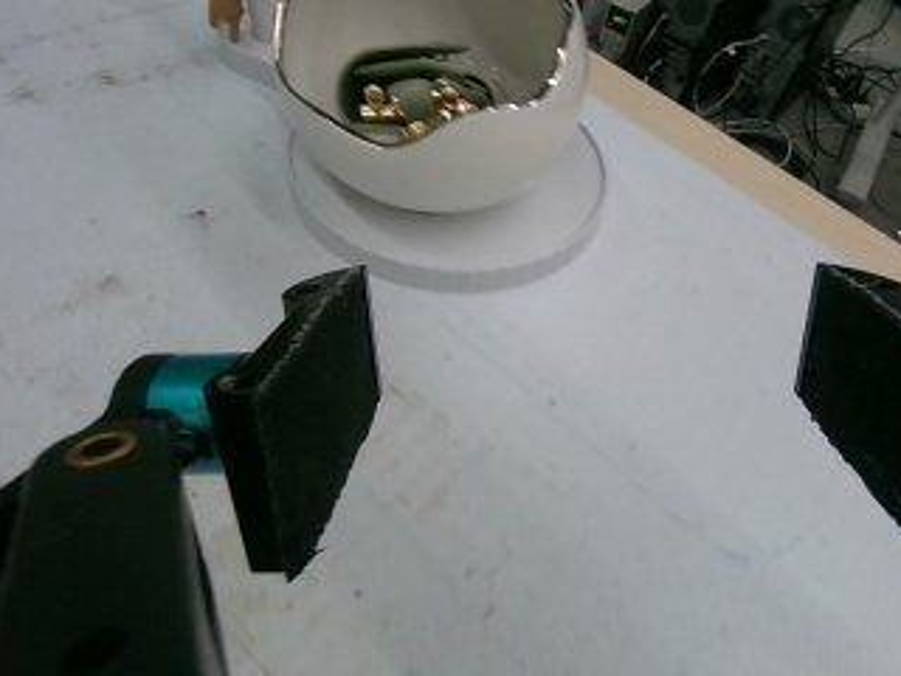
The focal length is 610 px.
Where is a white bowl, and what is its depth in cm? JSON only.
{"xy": [460, 170], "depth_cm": 24.6}
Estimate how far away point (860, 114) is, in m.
1.67
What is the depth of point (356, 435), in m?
0.10
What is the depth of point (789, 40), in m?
1.46
